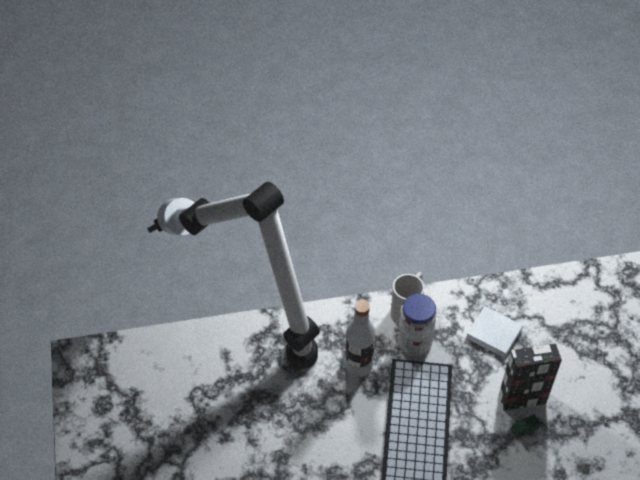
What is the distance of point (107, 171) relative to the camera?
11.954ft

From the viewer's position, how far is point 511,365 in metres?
2.115

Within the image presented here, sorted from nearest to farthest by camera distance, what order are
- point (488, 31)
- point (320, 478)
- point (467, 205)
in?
point (320, 478) < point (467, 205) < point (488, 31)

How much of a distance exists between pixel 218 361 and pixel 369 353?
0.336 m

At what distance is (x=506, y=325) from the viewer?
2.329 m

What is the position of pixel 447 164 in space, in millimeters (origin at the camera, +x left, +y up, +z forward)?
(-441, 261, 3661)

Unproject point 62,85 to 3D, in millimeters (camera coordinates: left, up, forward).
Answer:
(946, 568, 3893)

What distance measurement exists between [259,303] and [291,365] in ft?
3.412

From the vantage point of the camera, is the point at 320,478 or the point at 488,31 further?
the point at 488,31

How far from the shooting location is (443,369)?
2.268 m

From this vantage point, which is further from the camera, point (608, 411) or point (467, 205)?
point (467, 205)

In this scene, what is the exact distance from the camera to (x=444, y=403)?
2219mm

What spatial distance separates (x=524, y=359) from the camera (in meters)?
2.091

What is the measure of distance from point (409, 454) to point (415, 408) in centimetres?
10.6

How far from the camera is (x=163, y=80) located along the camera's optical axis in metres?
3.909

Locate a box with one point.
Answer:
[529, 376]

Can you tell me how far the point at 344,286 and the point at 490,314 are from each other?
1.052 meters

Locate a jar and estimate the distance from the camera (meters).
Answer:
(416,324), 2.206 meters

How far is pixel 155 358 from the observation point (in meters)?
2.304
